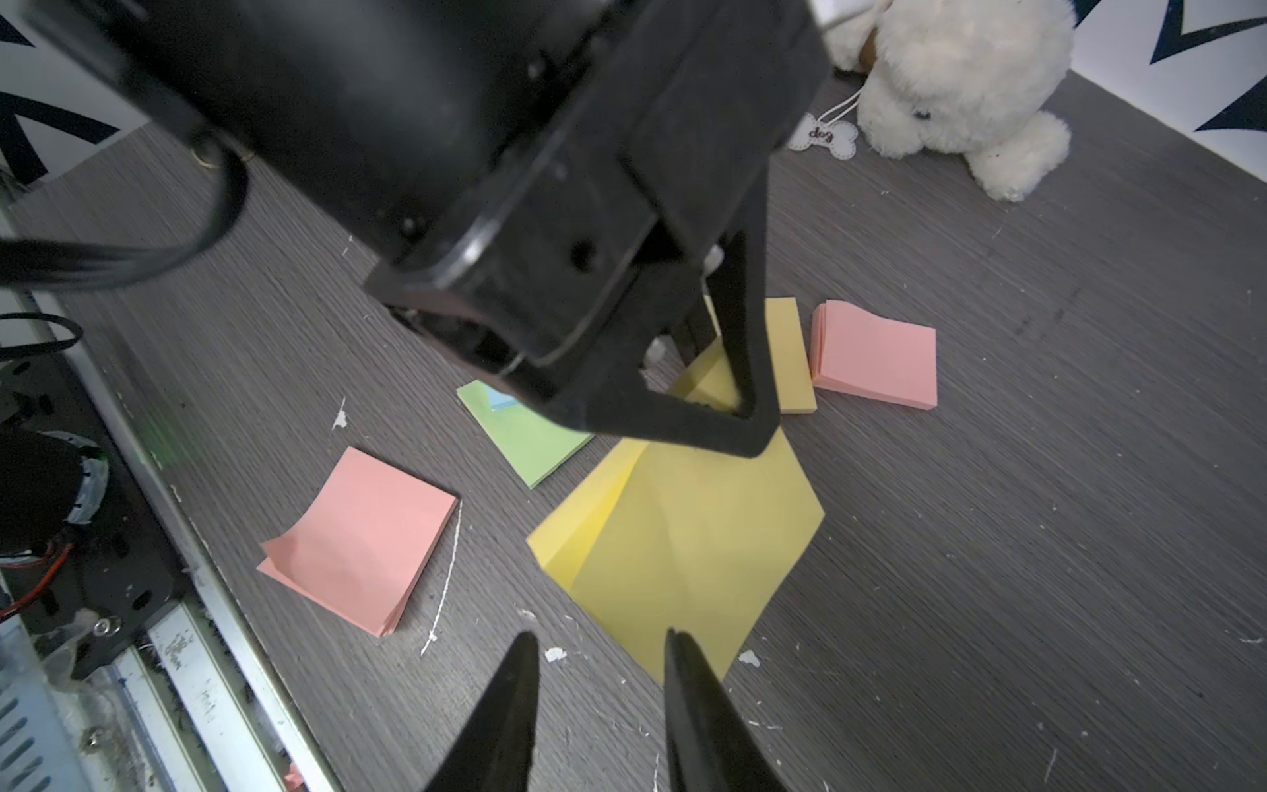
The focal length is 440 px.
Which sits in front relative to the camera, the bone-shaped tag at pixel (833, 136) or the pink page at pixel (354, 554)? pink page
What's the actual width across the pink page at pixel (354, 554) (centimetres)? 7.7
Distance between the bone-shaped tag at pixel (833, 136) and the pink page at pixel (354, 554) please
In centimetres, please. 43.1
